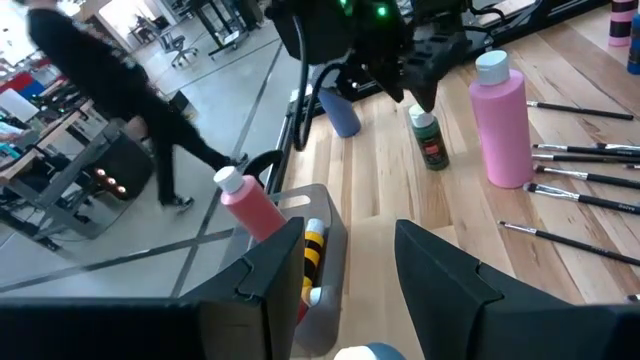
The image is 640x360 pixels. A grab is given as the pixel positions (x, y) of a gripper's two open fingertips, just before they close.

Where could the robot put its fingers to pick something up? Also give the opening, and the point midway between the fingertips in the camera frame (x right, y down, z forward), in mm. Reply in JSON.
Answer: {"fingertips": [[473, 74], [530, 100]], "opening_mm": 82, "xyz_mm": [175, -96, 318]}

